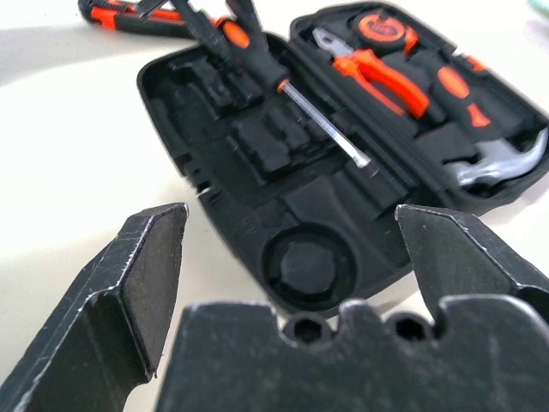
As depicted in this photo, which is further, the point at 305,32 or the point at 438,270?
the point at 305,32

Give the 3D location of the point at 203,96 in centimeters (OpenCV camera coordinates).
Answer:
(-5.7, -9.2, 28.7)

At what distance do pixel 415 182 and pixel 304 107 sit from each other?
0.101 metres

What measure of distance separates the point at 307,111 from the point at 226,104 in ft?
0.216

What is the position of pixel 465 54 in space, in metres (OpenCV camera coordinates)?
(0.190, -0.147, 0.328)

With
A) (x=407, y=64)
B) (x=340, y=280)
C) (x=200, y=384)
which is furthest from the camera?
(x=407, y=64)

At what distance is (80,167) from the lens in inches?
9.49

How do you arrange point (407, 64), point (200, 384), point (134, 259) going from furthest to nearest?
point (407, 64) → point (134, 259) → point (200, 384)

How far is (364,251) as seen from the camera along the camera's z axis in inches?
8.08

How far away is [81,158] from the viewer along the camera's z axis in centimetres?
24.5

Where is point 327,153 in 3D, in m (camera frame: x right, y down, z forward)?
(0.043, -0.040, 0.262)

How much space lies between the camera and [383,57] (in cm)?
31.7

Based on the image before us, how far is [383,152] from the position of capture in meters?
0.251

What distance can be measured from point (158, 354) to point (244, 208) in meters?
0.149

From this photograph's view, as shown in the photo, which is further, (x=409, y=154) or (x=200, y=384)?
(x=409, y=154)

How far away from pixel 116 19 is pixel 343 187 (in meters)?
0.285

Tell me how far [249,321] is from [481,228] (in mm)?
55

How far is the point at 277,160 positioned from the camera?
243 mm

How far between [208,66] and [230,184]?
114mm

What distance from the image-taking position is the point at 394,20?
345mm

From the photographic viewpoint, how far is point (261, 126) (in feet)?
0.843

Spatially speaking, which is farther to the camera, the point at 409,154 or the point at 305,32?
the point at 305,32

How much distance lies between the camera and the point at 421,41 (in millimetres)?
334
